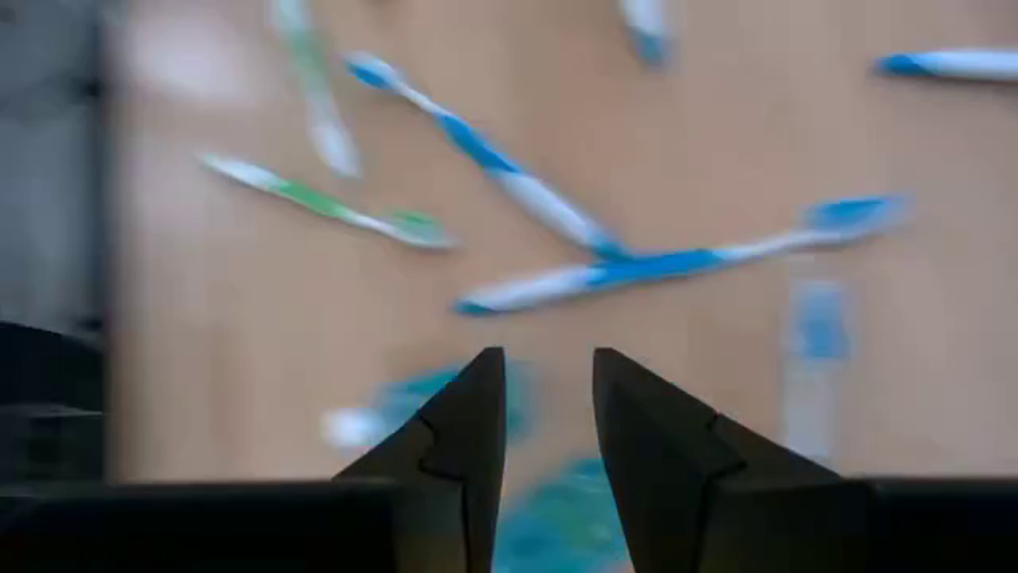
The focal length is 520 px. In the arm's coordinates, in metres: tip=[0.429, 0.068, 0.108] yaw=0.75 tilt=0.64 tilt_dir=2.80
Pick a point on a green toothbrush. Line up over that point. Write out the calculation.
Green toothbrush: pixel (326, 202)
Where the gripper would land: (622, 378)
Error right in the picture: about -0.152 m
Error up in the picture: about 0.094 m
Picture right, in the arm's axes = (cos(yaw), sin(yaw)) = (cos(0.75), sin(0.75)) = (0.732, 0.682)
Picture up, in the arm's axes = (-sin(yaw), cos(yaw)) = (-0.682, 0.732)
Move = error right * picture right + error up * picture up = -0.152 * (0.732, 0.682) + 0.094 * (-0.682, 0.732) = (-0.175, -0.035) m
Goal = tip + move = (0.429, 0.068) + (-0.175, -0.035) = (0.254, 0.033) m
Length of the move = sqrt((-0.175)^2 + (-0.035)^2) = 0.178 m
Already lined up (within 0.02 m)? 0.178 >= 0.02, so no
